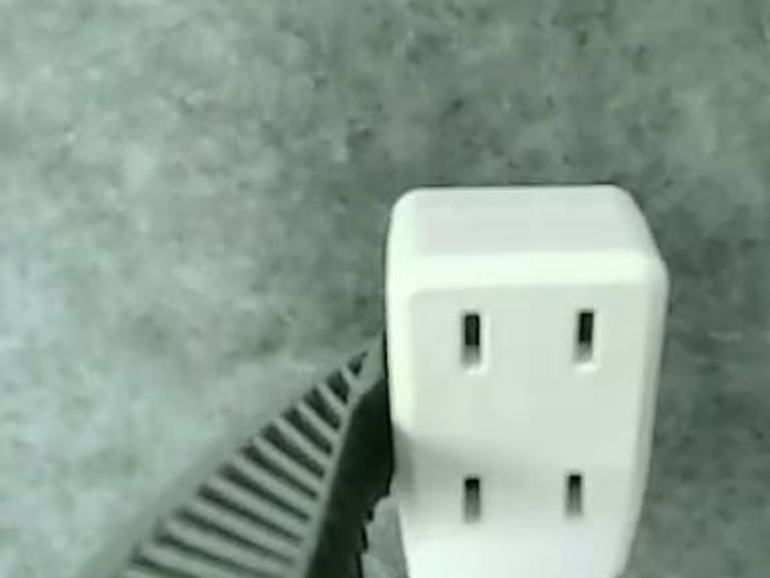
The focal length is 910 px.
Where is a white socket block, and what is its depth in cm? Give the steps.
Pixel: (526, 292)
Opposite edges: (390, 394), (654, 394)
Size in pixels = 654 - 390 = 264 px
Real size: about 2.7 cm
Depth = focal length * real size / size in pixels = 910 * 2.7 / 264 = 9.3 cm
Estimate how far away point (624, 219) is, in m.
0.093
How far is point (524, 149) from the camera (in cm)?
10.2
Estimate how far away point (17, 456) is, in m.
0.114
